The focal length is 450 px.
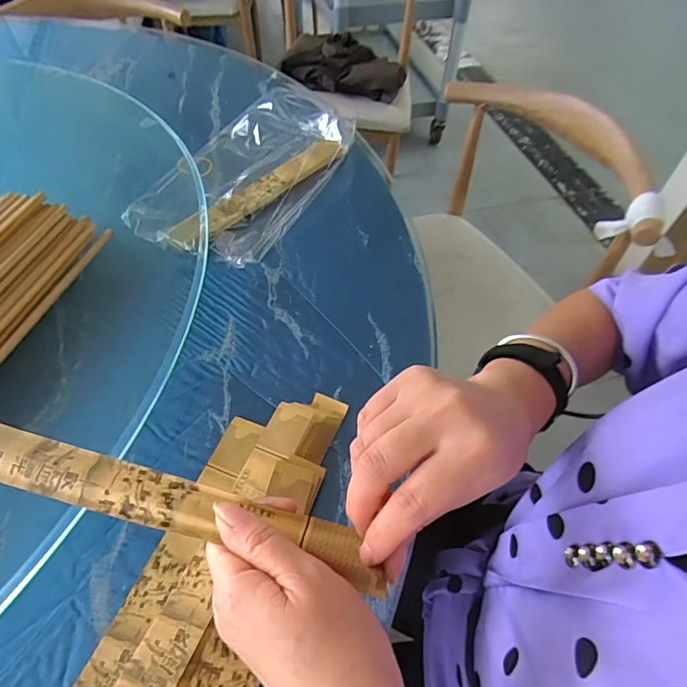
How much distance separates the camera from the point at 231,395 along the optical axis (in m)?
0.389

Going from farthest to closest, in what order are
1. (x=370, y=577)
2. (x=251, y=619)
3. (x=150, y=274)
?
1. (x=150, y=274)
2. (x=370, y=577)
3. (x=251, y=619)

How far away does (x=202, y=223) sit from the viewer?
477mm

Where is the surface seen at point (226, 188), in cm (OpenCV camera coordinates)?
(-14.1, -18.8, 54.7)

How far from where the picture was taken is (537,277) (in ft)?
4.905

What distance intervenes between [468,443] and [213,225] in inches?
15.28

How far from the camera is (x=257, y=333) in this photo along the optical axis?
0.430 meters

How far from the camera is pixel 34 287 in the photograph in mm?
413

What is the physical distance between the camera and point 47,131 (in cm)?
58.1

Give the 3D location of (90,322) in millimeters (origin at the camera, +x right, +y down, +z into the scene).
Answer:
(-238, -20, 426)

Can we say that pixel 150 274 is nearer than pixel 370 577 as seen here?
No

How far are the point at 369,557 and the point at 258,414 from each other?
7.54 inches

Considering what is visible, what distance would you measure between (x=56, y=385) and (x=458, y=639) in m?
0.403

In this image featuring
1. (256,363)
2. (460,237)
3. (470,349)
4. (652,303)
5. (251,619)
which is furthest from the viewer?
(460,237)

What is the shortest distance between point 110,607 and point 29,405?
173 mm

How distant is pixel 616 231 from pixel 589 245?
1088 millimetres

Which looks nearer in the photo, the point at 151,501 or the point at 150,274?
the point at 151,501

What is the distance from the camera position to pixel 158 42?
81.3 cm

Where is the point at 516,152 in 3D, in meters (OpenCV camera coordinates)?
(0.714, -0.788, 1.861)

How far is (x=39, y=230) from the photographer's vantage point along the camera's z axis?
426 mm

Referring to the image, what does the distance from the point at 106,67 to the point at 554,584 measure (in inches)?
36.77

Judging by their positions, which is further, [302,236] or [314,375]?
[302,236]

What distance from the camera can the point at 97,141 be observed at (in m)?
0.586
